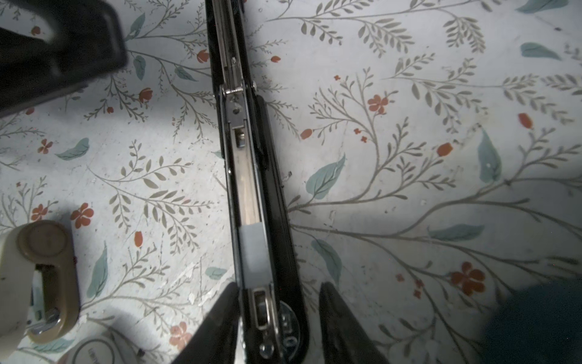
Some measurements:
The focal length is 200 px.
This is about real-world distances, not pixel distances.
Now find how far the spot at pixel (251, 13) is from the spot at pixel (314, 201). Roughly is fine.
approximately 151mm
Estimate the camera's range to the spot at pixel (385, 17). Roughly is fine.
approximately 150mm
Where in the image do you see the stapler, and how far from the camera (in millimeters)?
(271, 195), 123mm
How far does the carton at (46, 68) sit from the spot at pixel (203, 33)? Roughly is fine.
This image doesn't seem to have a carton in it.
